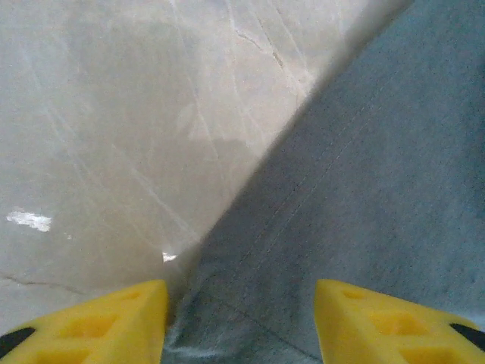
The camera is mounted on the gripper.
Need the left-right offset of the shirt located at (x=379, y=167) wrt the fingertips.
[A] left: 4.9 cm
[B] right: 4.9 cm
[B] right: 4.9 cm
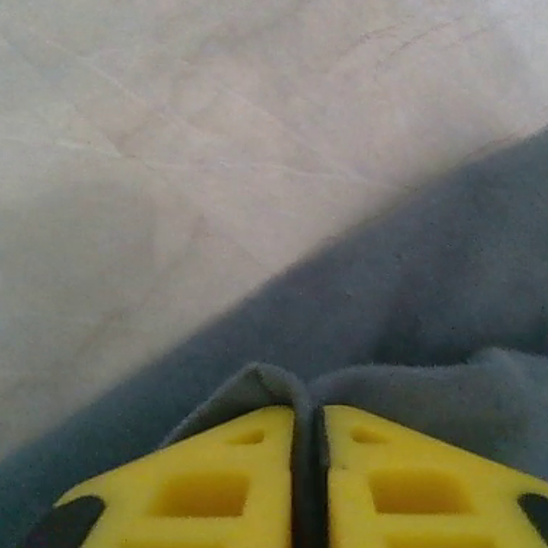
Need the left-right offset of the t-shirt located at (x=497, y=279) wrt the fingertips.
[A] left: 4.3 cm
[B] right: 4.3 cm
[B] right: 4.3 cm
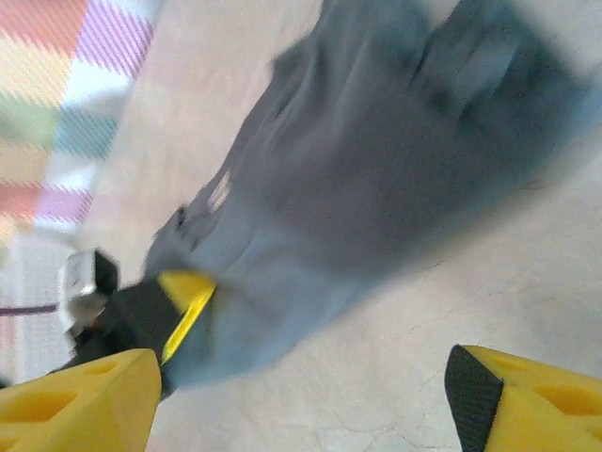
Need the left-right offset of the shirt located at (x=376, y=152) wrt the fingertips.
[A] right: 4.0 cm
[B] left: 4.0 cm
[A] right: 4.0 cm
